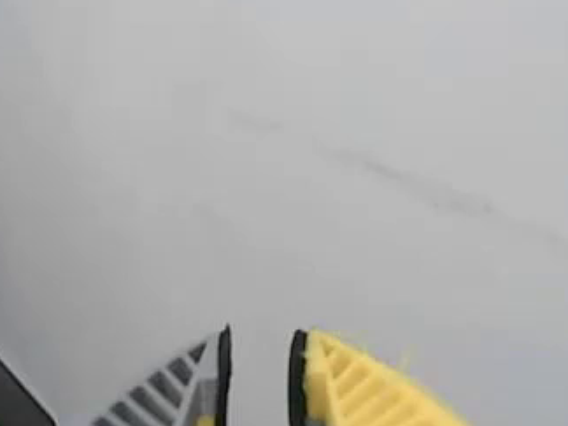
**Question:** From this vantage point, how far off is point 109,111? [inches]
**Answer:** 47.7 inches

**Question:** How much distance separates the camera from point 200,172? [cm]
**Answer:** 104.7 centimeters

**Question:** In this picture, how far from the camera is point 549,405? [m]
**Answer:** 0.688 meters

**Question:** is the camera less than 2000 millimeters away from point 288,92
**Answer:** yes

